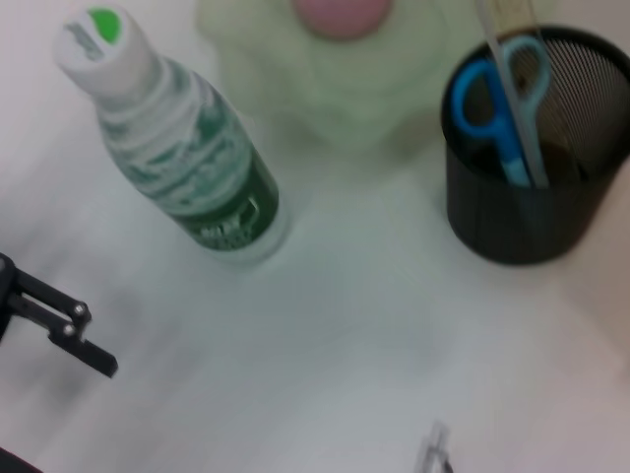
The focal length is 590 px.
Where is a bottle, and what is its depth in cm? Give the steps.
Pixel: (182, 163)
Edges: (127, 178), (216, 90)
Span in pixels = sqrt((216 - 127)^2 + (178 - 90)^2) = 125 px
True span ≈ 5.7 cm
Distance from the camera = focal length * true span / span in pixels = 590 * 5.7 / 125 = 26.9 cm
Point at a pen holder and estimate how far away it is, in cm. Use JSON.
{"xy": [536, 197], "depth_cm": 25.5}
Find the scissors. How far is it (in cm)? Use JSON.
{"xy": [492, 103], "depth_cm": 28.0}
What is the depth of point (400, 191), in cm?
36.3
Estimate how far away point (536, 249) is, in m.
0.310
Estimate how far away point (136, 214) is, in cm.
39.6
